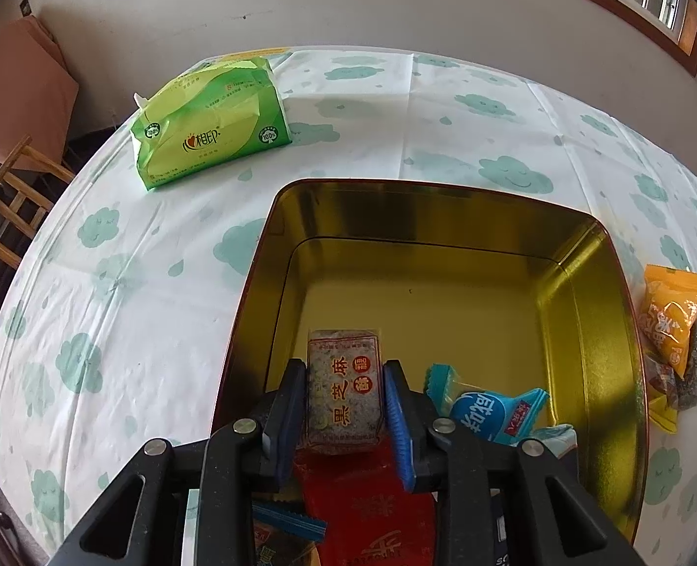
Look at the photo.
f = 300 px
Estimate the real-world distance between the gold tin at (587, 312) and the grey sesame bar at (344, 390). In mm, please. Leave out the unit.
143
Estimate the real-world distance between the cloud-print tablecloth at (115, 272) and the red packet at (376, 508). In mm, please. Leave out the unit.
226
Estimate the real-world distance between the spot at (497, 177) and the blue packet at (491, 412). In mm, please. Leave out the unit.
178
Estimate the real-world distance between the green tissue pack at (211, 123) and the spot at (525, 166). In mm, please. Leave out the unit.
253
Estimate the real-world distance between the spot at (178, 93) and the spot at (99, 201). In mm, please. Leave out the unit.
141
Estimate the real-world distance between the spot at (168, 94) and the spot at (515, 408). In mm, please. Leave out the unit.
311
